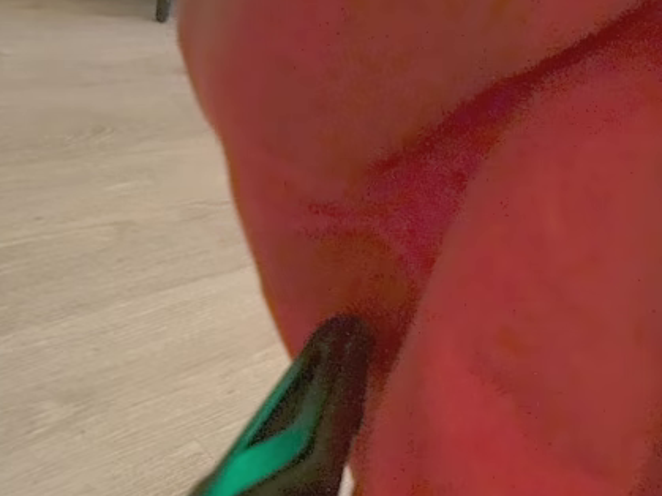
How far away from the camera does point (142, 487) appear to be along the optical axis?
678mm

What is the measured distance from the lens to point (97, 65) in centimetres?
120.4

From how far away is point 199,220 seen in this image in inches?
38.56

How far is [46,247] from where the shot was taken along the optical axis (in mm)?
878

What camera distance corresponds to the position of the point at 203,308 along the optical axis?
34.00 inches

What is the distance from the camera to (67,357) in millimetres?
770

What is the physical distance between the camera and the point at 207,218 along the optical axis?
3.238 feet
